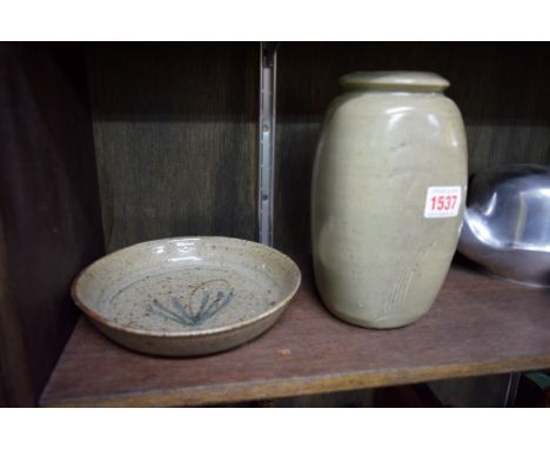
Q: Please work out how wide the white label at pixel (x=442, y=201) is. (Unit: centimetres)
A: 3.9
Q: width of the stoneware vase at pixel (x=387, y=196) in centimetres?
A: 13.5
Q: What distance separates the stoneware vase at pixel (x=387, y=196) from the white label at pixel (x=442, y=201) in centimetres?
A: 5.3
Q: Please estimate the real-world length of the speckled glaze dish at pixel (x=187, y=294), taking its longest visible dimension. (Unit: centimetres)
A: 22.9
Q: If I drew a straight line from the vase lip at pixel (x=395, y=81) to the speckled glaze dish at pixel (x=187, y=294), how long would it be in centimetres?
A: 29.9
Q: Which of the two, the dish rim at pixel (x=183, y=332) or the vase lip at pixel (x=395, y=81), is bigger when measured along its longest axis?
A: dish rim
